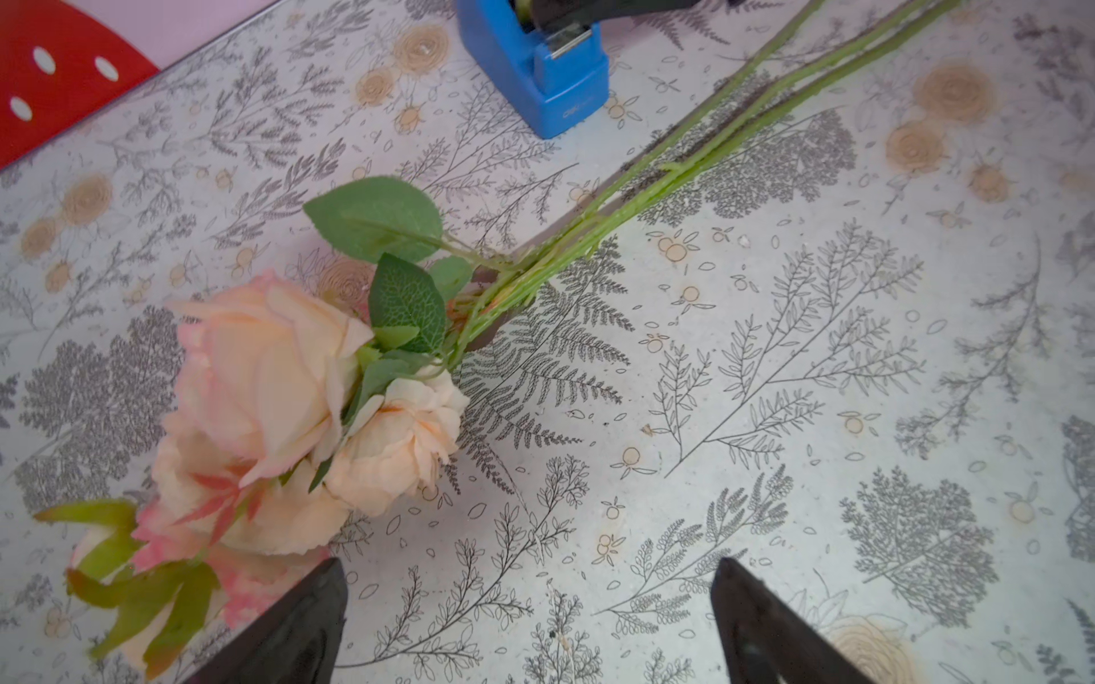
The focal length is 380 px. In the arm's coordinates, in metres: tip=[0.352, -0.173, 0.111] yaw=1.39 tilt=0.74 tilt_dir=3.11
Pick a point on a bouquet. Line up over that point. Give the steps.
Bouquet: at (313, 423)
Spot straight below the gripper: (561, 520)
Gap right in the picture ≈ -0.073 m
Gap up in the picture ≈ 0.036 m
Picture right, in the arm's axes = (cos(yaw), sin(yaw)) = (cos(1.39), sin(1.39)) = (0.180, 0.984)
Picture up, in the arm's axes = (-sin(yaw), cos(yaw)) = (-0.984, 0.180)
Move = gap right × picture right + gap up × picture up = -0.073 × (0.180, 0.984) + 0.036 × (-0.984, 0.180) = (-0.049, -0.065) m
Target = tip + move = (0.352, -0.173) + (-0.049, -0.065) = (0.303, -0.238) m
Length of the move = √((-0.049)² + (-0.065)²) = 0.081 m
Lined up before the move (within 0.02 m)? 0.081 ≥ 0.02, so no
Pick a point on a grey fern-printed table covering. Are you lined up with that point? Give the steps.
Grey fern-printed table covering: at (796, 386)
Spot straight below the gripper: (561, 520)
Gap right in the picture ≈ 0.116 m
Gap up in the picture ≈ 0.059 m
Picture right, in the arm's axes = (cos(yaw), sin(yaw)) = (cos(1.39), sin(1.39)) = (0.180, 0.984)
Picture up, in the arm's axes = (-sin(yaw), cos(yaw)) = (-0.984, 0.180)
Move = gap right × picture right + gap up × picture up = 0.116 × (0.180, 0.984) + 0.059 × (-0.984, 0.180) = (-0.037, 0.125) m
Target = tip + move = (0.352, -0.173) + (-0.037, 0.125) = (0.315, -0.048) m
Length of the move = √((-0.037)² + 0.125²) = 0.130 m
Lined up (within 0.02 m)? 0.130 ≥ 0.02, so no
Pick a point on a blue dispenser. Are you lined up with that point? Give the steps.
Blue dispenser: at (553, 84)
Spot straight below the gripper: (561, 520)
Gap right in the picture ≈ 0.002 m
Gap up in the picture ≈ 0.210 m
Picture right, in the arm's axes = (cos(yaw), sin(yaw)) = (cos(1.39), sin(1.39)) = (0.180, 0.984)
Picture up, in the arm's axes = (-sin(yaw), cos(yaw)) = (-0.984, 0.180)
Move = gap right × picture right + gap up × picture up = 0.002 × (0.180, 0.984) + 0.210 × (-0.984, 0.180) = (-0.206, 0.040) m
Target = tip + move = (0.352, -0.173) + (-0.206, 0.040) = (0.146, -0.133) m
Length of the move = √((-0.206)² + 0.040²) = 0.210 m
Lined up (within 0.02 m)? 0.210 ≥ 0.02, so no
